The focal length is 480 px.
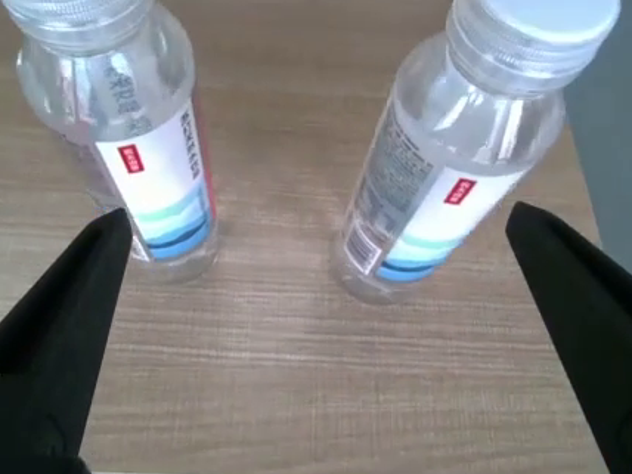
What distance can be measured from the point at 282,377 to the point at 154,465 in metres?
0.082

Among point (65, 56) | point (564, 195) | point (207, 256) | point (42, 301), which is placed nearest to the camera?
point (42, 301)

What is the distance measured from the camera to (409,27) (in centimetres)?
40.9

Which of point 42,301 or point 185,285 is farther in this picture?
point 185,285

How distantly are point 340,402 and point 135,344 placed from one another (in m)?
0.121

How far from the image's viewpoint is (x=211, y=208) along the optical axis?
0.803 ft

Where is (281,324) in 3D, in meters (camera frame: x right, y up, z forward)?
(-0.021, -0.052, 0.285)

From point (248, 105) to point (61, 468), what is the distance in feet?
1.045

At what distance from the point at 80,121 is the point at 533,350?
0.904ft

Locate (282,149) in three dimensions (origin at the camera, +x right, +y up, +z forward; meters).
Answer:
(-0.024, 0.061, 0.339)

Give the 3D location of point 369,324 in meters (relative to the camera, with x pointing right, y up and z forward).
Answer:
(0.032, -0.052, 0.292)

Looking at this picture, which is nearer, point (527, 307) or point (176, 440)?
point (176, 440)

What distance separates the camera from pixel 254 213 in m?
0.314

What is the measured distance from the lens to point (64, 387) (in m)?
0.077

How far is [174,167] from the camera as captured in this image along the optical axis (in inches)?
7.01

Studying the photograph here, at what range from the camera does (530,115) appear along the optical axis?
151 mm

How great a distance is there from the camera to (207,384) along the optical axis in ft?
0.866

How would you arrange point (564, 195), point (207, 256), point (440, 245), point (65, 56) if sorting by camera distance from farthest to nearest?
1. point (564, 195)
2. point (207, 256)
3. point (440, 245)
4. point (65, 56)

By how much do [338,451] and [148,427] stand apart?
0.339 feet

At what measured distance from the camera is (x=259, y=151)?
33.6 cm

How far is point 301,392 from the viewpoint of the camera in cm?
26.9

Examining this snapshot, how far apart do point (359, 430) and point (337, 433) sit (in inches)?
0.49

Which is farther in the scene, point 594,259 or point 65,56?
point 65,56
